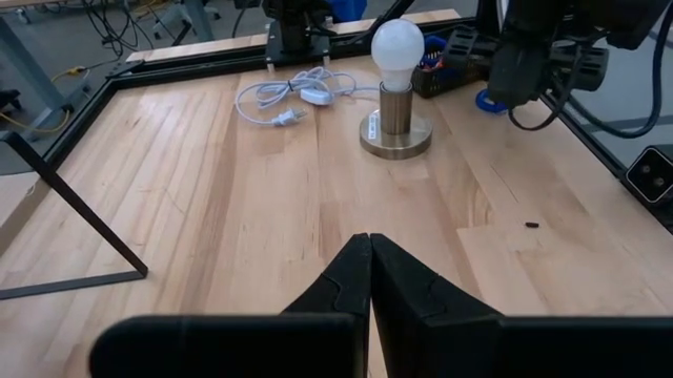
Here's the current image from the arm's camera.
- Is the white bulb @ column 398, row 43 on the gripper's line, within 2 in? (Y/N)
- N.
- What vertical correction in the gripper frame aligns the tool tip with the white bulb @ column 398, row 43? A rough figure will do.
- Up: 3 in.
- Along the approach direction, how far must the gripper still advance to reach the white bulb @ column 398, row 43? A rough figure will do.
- Approximately 12 in.
